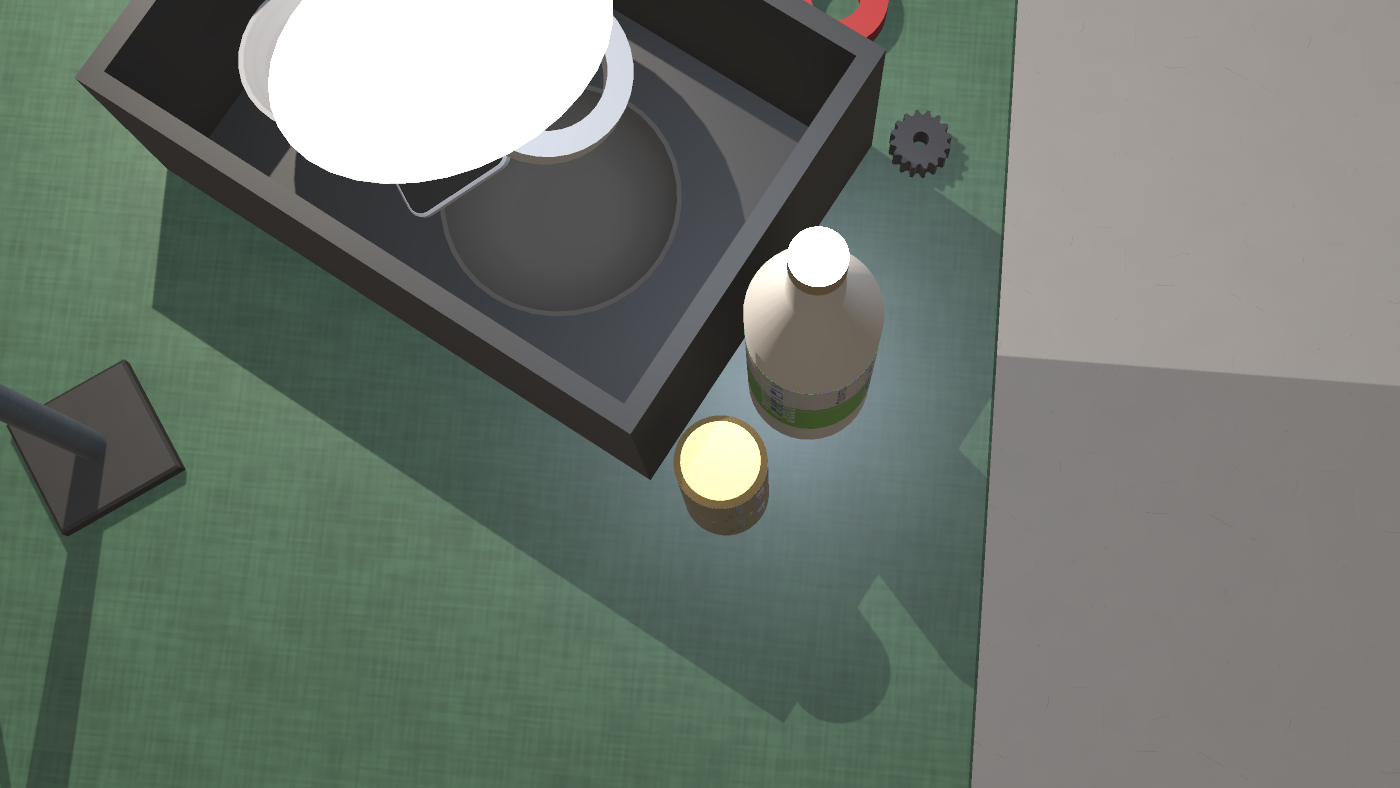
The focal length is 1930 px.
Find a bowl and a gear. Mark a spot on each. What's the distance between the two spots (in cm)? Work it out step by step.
Bowl: pixel (572, 220), depth ≈ 123.9 cm
Gear: pixel (924, 134), depth ≈ 123.1 cm
Difference in the image plane ≈ 23.1 cm
Depth difference = 123.9 − 123.1 = 0.8 cm
Distance = √(difference in the image plane² + depth difference²) = √(23.1² + 0.8²) = 23.1 cm
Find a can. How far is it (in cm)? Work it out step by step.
Pixel: (722, 474)
Edges: (680, 489), (767, 460)
Size in pixels = √((767 − 680)² + (489 − 460)²) = 92 px
Physical size ≈ 5.1 cm
Depth = focal length × physical size ÷ size in pixels = 1930 × 5.1 ÷ 92 = 107.0 cm
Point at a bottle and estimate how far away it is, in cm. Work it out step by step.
Pixel: (812, 335)
Edges: (743, 317), (877, 348)
Size in pixels = √((877 − 743)² + (348 − 317)²) = 138 px
Physical size ≈ 7.3 cm
Depth = focal length × physical size ÷ size in pixels = 1930 × 7.3 ÷ 138 = 102.1 cm
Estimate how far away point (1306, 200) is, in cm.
216.0
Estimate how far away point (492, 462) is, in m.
1.218
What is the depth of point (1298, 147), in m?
2.172
